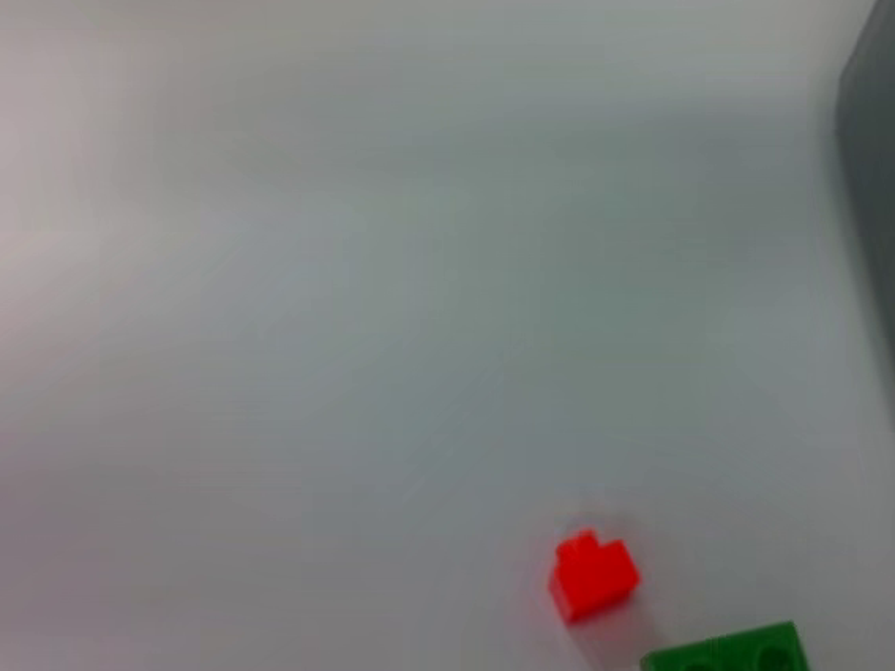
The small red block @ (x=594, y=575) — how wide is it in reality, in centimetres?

1.8 centimetres

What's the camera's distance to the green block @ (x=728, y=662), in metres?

0.193 metres

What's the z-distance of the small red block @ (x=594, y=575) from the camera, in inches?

7.7 inches

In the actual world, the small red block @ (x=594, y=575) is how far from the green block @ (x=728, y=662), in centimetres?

3.1 centimetres

